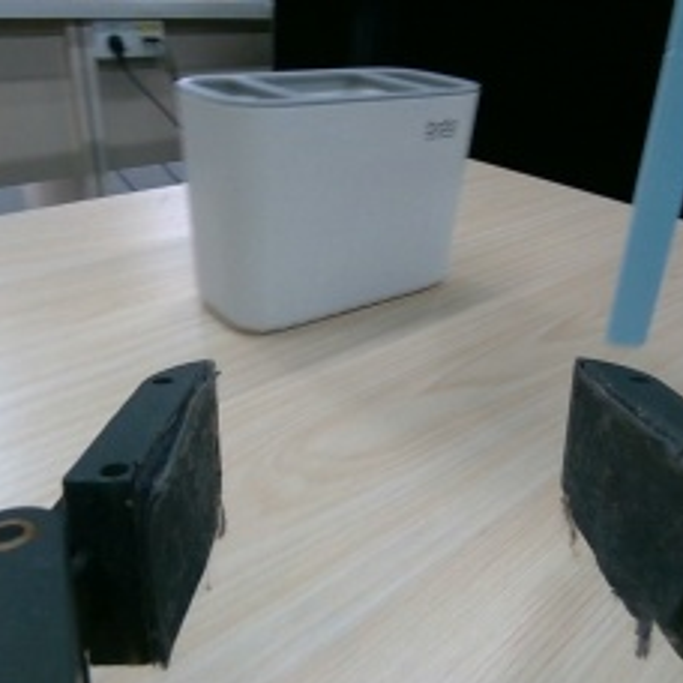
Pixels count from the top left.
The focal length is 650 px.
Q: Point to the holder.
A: 334,193
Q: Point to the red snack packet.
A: No red snack packet in view.
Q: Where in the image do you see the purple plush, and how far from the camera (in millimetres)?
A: Not in frame.
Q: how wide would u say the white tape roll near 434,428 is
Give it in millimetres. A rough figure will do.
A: White tape roll not visible.
